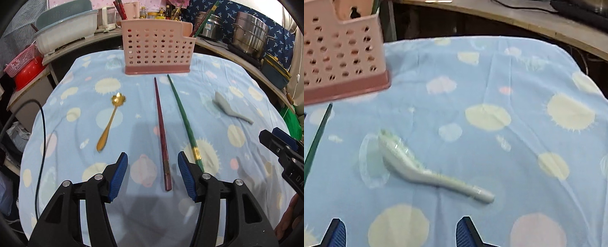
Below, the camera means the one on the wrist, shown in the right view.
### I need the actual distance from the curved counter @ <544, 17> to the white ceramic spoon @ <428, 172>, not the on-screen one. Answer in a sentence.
The white ceramic spoon @ <428, 172> lies at a distance from the curved counter @ <544, 17> of about 0.624 meters.

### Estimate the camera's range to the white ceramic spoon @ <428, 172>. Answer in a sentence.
The range from the camera to the white ceramic spoon @ <428, 172> is 0.212 meters.

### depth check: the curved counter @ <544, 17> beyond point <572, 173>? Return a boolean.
True

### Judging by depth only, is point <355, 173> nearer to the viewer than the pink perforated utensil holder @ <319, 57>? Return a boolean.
True

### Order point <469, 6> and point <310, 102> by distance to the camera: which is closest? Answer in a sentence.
Comparing point <469, 6> and point <310, 102>, the smaller distance from the camera belongs to point <310, 102>.

